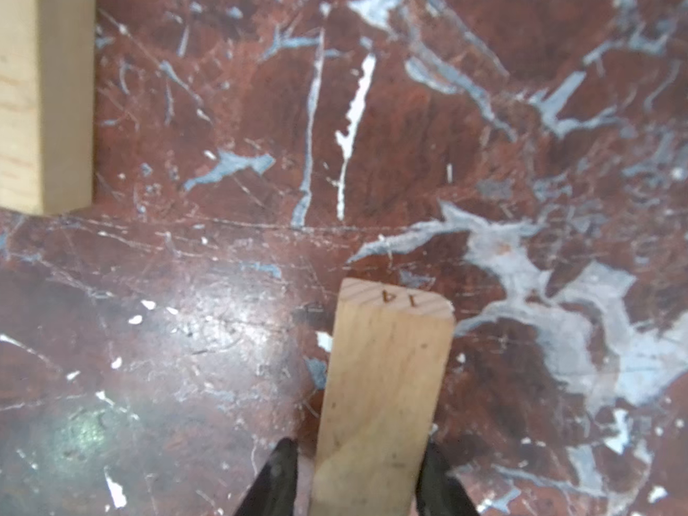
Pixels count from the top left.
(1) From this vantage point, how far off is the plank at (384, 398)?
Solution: 0.079 m
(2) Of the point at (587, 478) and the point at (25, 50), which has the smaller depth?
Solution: the point at (25, 50)
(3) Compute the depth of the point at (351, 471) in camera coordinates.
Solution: 0.084 m
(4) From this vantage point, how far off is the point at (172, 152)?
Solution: 0.082 m
